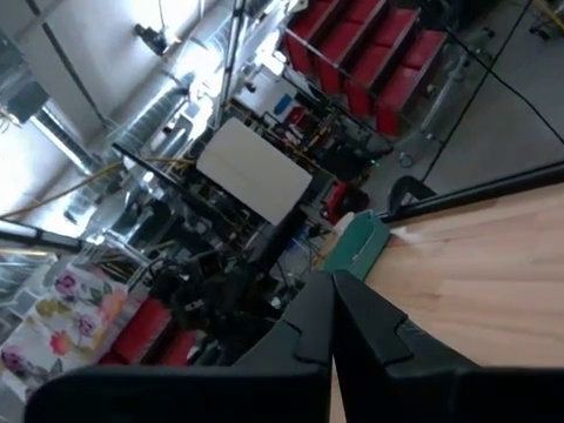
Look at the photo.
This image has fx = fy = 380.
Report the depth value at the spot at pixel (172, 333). About 2.60 m
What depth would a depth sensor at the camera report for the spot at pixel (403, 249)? About 0.66 m
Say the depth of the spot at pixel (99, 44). About 3.47 m
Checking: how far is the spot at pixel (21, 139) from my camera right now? About 3.25 m
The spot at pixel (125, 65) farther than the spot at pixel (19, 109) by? About 1.23 m
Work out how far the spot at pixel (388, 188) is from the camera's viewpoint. About 3.79 m
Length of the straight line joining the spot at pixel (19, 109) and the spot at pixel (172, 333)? About 1.91 m
